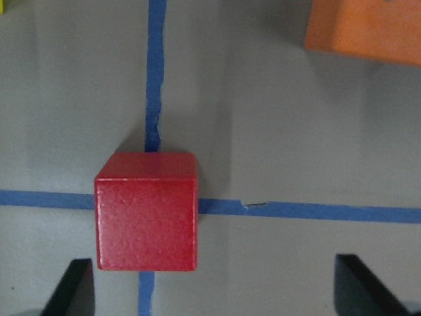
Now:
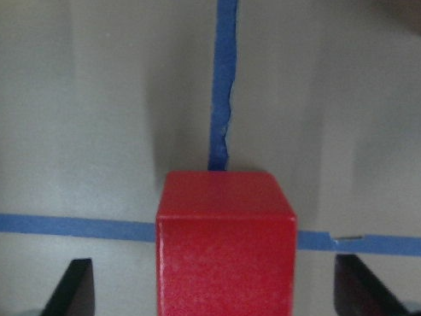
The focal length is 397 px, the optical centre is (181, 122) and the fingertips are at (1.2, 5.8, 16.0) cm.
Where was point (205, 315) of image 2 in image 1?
[132, 252]
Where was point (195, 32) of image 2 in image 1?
[132, 45]
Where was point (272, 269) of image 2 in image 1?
[180, 217]
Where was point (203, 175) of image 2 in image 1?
[139, 154]
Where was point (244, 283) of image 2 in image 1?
[160, 228]
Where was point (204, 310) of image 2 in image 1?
[131, 248]
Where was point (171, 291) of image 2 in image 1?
[106, 234]
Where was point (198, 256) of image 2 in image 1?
[126, 208]
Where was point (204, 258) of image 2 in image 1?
[130, 209]
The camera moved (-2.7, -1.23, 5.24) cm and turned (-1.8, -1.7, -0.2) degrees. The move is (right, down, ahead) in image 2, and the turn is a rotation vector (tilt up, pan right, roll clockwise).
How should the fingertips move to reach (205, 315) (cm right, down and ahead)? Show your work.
In image 1: (132, 252)
Lens distortion: small
With the camera's turn undone = (132, 252) rotated by (1.8, 1.7, 0.2) degrees = (144, 238)
Shift in y = 238 − 315 = -77 px
Pixels from centre = 238 − 122 = 116 px
Depth = (focal length × move down − pixels from centre × move ahead) ÷ shift = (397 × (-1.23) − 116 × 5.24) ÷ (-77) = (-488.31 − 607.84) ÷ (-77) = -1096.15 ÷ (-77) = 14.2 cm
Right of the camera = (x − centre x) × depth ÷ focal length = (205 − 181) × 14.2 ÷ 397 = 0.9 cm
Down from the camera = (y − centre y) × depth ÷ focal length = (315 − 122) × 14.2 ÷ 397 = 6.9 cm
From the fingertips = (right, down, depth) − fingertips = (0.9, 6.9, 14.2) − (1.2, 5.8, 16.0) = (-0.3, 1.1, -1.8) cm
Between the fingers? maybe
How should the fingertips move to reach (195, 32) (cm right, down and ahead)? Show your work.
In image 1: (132, 45)
Lens distortion: small
With the camera's turn undone = (132, 45) rotated by (1.8, 1.7, 0.2) degrees = (144, 32)
Shift in x = 144 − 195 = -51 px
Pixels from centre = 144 − 181 = -37 px
Depth = (focal length × move right − pixels from centre × move ahead) ÷ shift = (397 × (-2.7) − (-37) × 5.24) ÷ (-51) = (-1071.9 − (-193.88)) ÷ (-51) = -878.02 ÷ (-51) = 17.2 cm
Right of the camera = (x − centre x) × depth ÷ focal length = (195 − 181) × 17.2 ÷ 397 = 0.6 cm
Down from the camera = (y − centre y) × depth ÷ focal length = (32 − 122) × 17.2 ÷ 397 = -3.9 cm
From the fingertips = (right, down, depth) − fingertips = (0.6, -3.9, 17.2) − (1.2, 5.8, 16.0) = (-0.6, -9.7, 1.2) cm
Between the fingers? no
